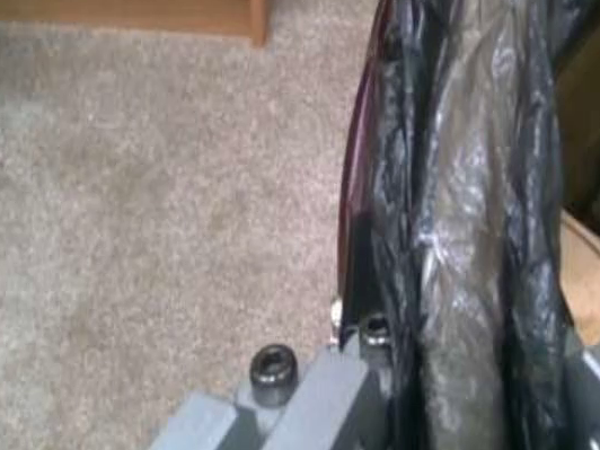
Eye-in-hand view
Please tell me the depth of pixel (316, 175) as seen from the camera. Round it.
roughly 58 cm
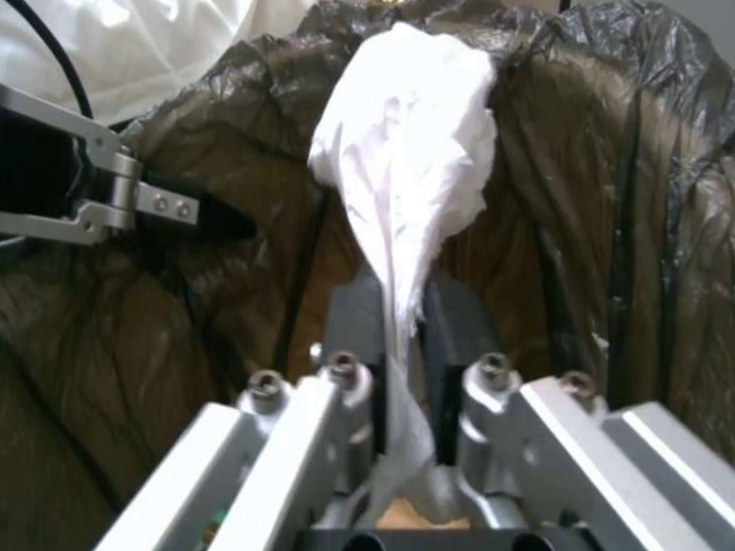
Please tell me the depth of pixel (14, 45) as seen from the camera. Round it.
roughly 47 cm
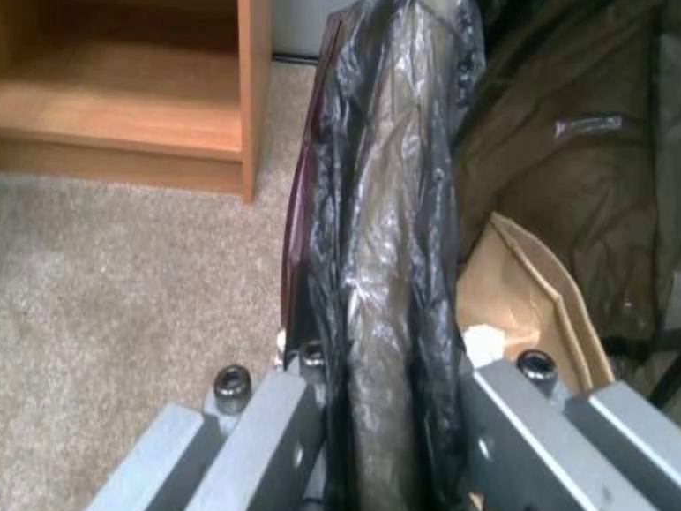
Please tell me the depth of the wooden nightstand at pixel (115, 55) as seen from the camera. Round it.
roughly 66 cm
